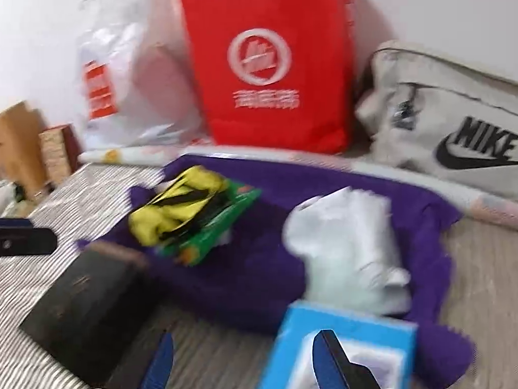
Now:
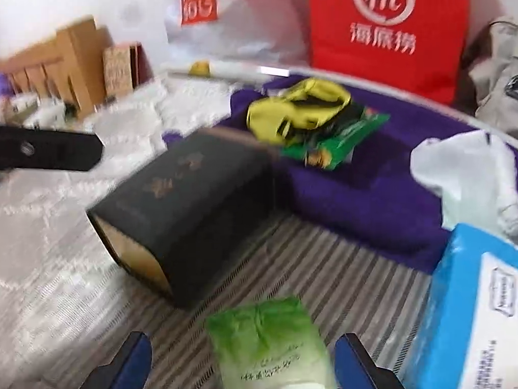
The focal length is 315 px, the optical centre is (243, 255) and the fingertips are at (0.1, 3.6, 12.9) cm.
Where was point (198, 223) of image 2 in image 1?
[85, 337]
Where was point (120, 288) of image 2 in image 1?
[55, 379]
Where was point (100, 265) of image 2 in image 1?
[39, 363]
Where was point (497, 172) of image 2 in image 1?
[355, 233]
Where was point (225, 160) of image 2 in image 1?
[104, 277]
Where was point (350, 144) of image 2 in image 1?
[218, 231]
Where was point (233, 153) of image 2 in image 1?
[111, 269]
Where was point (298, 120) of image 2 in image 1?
[166, 224]
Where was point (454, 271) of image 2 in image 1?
[275, 358]
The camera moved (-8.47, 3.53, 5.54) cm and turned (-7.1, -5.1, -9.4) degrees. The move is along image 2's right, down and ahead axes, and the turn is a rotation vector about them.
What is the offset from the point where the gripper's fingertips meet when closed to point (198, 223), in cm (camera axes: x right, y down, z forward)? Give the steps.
Same point in image 1: (85, 337)
Lens distortion: too large to triangulate
Depth by eye ≈ 18.1 cm
Right of the camera = (x − centre x) × depth / focal length = (198 − 243) × 18.1 / 315 = -2.6 cm
Down from the camera = (y − centre y) × depth / focal length = (223 − 255) × 18.1 / 315 = -1.8 cm
From the fingertips = (right, down, depth) − fingertips = (-2.6, -1.8, 18.1) − (0.1, 3.6, 12.9) = (-2.7, -5.4, 5.2) cm
Between the fingers? no
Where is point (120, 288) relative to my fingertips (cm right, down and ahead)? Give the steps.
Same point in image 1: (55, 379)
Lens distortion: too large to triangulate
Depth by eye ≈ 22.8 cm
Right of the camera ≈ -9.4 cm
Down from the camera ≈ 2.5 cm
From the fingertips = (right, down, depth) − fingertips = (-9.4, 2.5, 22.8) − (0.1, 3.6, 12.9) = (-9.5, -1.1, 9.9) cm
Between the fingers? no
